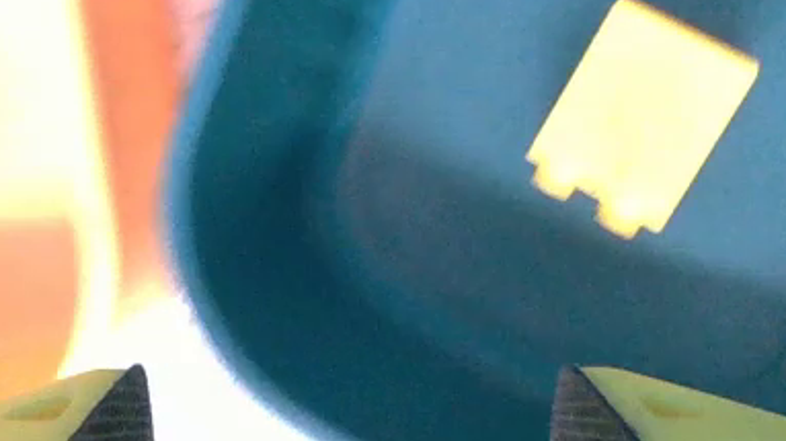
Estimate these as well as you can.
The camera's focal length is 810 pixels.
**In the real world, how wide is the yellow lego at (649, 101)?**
Approximately 3.2 centimetres.

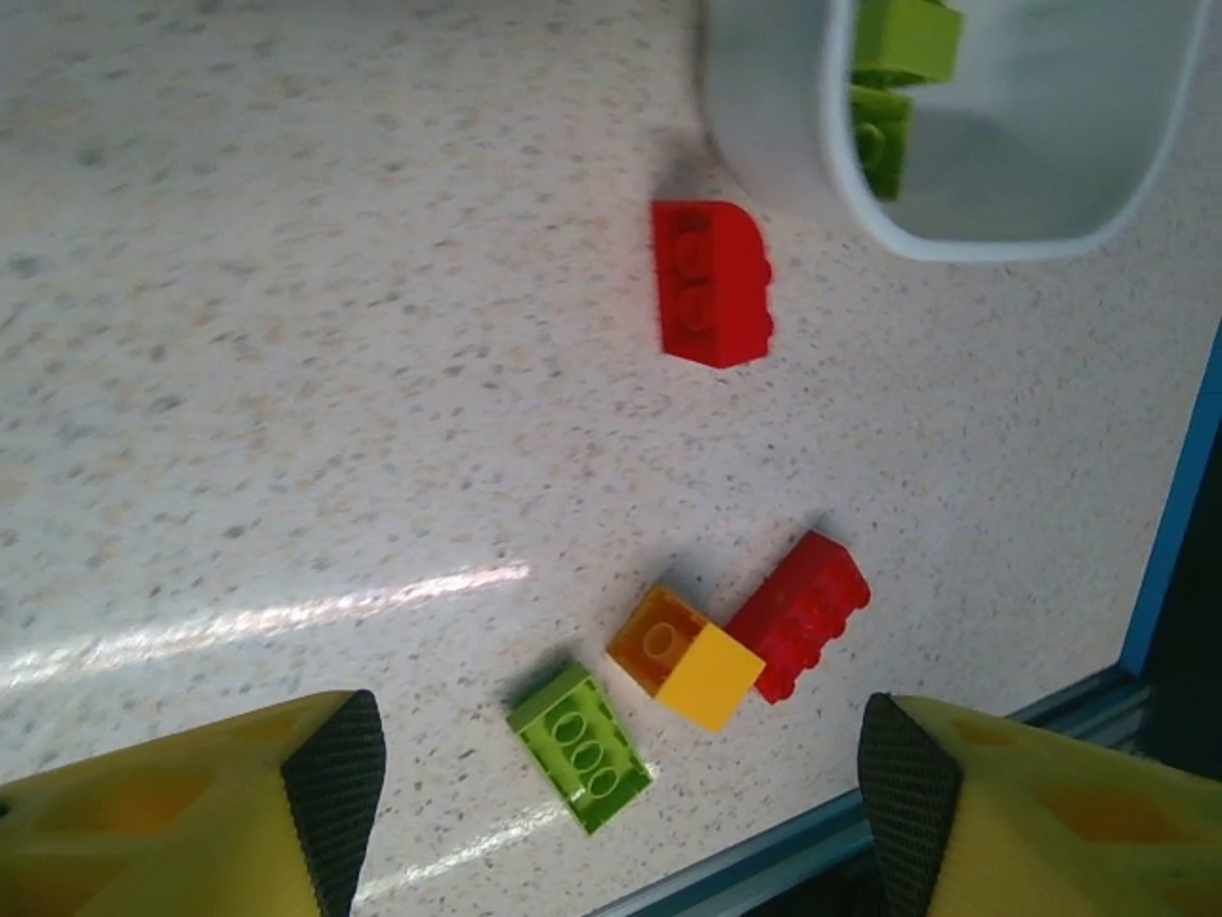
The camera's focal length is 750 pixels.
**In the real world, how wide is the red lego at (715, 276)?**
Approximately 3.5 centimetres.

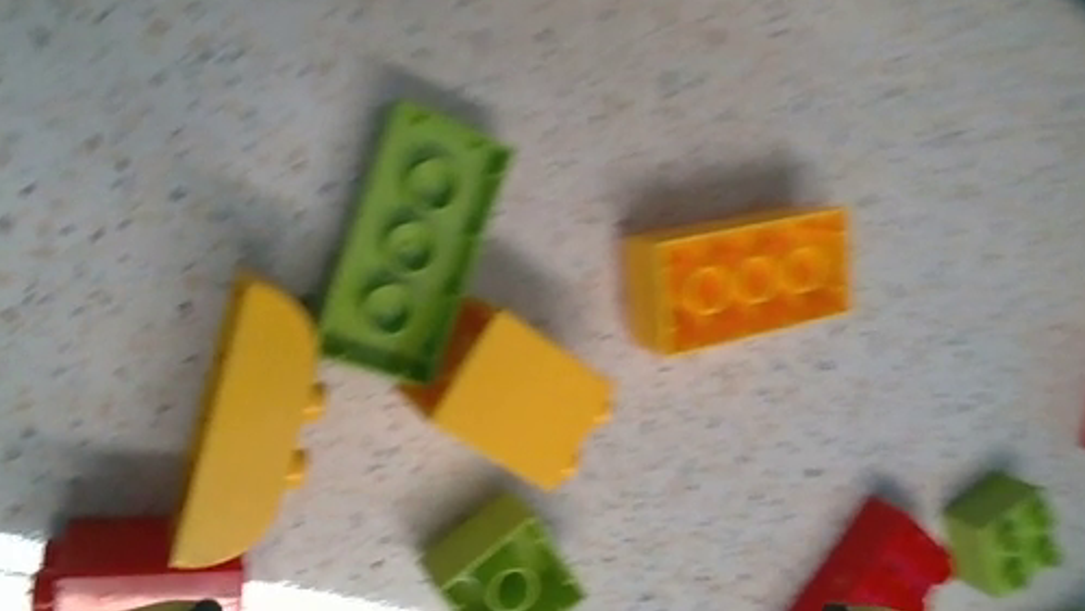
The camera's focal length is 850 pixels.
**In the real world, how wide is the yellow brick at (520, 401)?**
Approximately 4.0 centimetres.

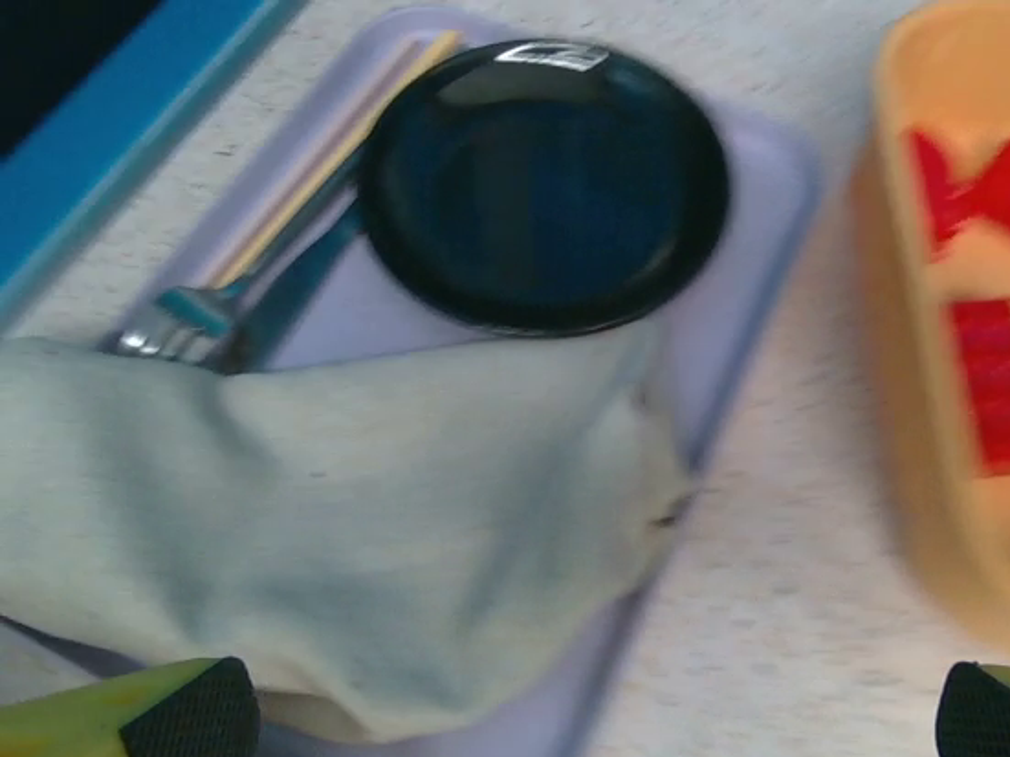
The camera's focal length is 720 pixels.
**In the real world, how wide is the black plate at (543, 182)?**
Approximately 14.5 centimetres.

